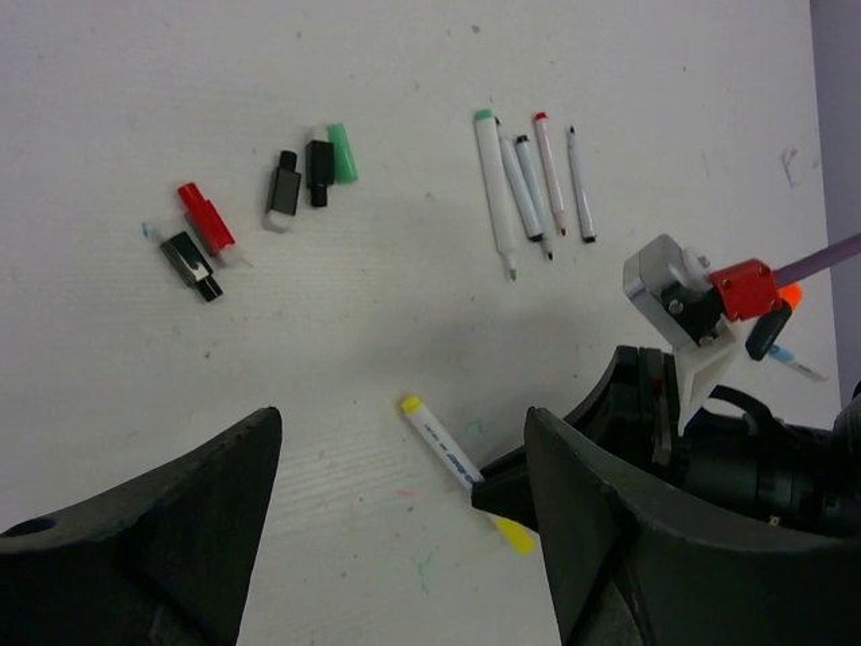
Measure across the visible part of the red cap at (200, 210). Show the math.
Actual size ≈ 3.4 cm
Edges: (184, 184), (224, 250)
Size in pixels = √((224 - 184)² + (250 - 184)²) = 77 px
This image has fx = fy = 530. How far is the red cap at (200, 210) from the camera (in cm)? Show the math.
Depth = focal length × actual size / size in pixels = 530 × 3.4 / 77 = 23.4 cm
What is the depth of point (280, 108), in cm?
27.4
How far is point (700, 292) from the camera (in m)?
0.201
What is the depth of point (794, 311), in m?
0.583
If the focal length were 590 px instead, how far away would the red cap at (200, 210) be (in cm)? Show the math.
Depth = focal length × actual size / size in pixels = 590 × 3.4 / 77 = 26.1 cm
